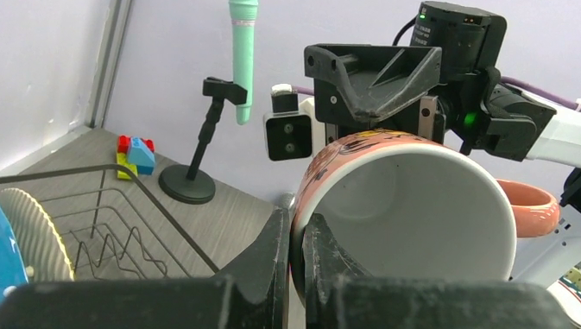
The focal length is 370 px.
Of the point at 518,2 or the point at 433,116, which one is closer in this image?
the point at 433,116

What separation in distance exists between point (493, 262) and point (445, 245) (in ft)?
0.080

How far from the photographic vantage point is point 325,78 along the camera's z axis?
258mm

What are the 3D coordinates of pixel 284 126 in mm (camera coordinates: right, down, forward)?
(-5, -33, 330)

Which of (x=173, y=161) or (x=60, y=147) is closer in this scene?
(x=60, y=147)

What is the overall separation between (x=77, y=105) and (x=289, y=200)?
1.533ft

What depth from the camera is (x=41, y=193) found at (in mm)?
576

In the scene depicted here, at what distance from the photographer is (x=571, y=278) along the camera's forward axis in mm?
948

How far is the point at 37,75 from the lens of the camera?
1.925 ft

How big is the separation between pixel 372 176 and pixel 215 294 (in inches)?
6.58

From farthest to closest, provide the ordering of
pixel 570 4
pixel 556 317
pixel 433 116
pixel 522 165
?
pixel 522 165, pixel 570 4, pixel 433 116, pixel 556 317

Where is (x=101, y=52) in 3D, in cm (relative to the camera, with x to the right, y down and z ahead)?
(-36.4, -21.6, 73.1)

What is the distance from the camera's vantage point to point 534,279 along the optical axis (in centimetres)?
49.8

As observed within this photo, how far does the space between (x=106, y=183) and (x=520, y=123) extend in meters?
0.624

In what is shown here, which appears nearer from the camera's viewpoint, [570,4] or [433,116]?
[433,116]

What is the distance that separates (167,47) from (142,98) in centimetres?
12.6

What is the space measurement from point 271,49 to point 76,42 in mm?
338

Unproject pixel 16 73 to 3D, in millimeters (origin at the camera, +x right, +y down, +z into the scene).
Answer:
(-391, -129, 543)

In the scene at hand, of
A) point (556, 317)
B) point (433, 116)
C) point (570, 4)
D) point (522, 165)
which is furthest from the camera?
point (522, 165)

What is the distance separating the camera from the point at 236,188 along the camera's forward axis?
2.672ft

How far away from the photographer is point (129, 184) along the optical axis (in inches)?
26.78

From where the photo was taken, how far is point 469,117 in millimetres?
325

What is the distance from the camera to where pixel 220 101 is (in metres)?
0.654
